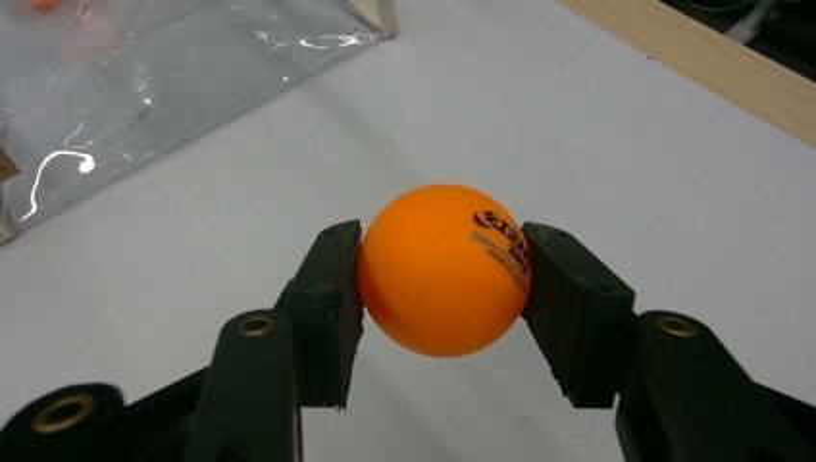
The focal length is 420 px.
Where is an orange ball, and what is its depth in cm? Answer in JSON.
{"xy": [443, 260], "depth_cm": 7.6}
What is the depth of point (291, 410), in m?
0.051
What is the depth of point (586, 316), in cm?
7.1
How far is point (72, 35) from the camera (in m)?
0.271
